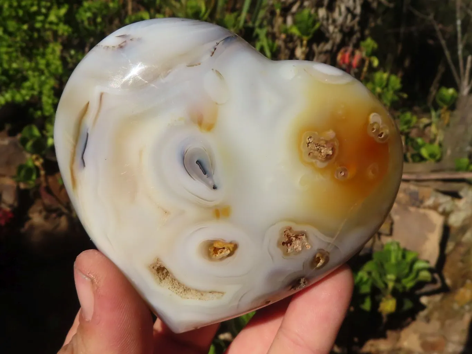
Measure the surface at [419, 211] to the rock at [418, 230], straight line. 0.028 m.
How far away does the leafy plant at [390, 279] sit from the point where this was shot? 0.587 m.
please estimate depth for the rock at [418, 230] 0.700 m.
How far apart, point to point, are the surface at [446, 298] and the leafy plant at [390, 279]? 0.122 m.
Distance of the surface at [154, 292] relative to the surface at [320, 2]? 0.396 m.
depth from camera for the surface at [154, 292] 0.406 m.
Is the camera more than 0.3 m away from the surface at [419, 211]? Yes.
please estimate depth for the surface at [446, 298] 0.670 m.
